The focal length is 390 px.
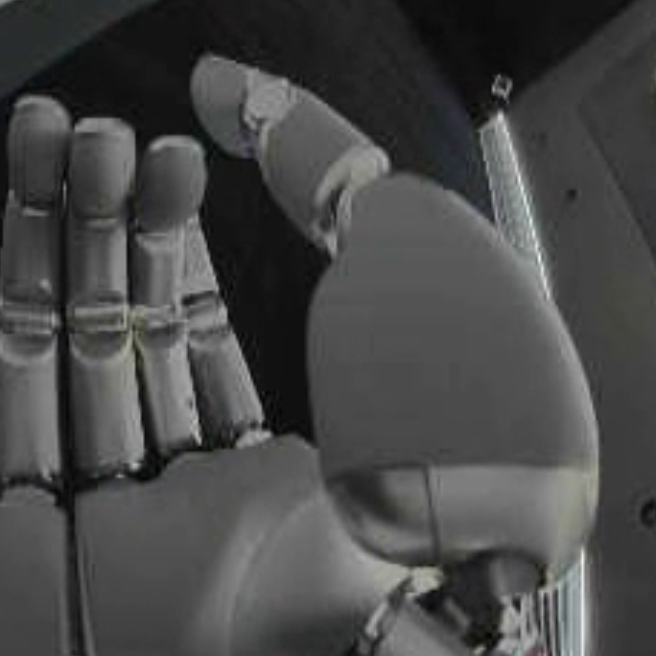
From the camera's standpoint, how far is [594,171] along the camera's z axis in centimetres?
235.2

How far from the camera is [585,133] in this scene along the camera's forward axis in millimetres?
2508

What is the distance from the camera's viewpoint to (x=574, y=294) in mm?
2243

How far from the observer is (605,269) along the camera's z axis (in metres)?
2.07

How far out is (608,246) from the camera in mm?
2085

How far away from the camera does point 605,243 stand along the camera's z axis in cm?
211.5

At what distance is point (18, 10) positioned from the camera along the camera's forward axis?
0.17 m

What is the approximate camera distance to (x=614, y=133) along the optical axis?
224.2 centimetres
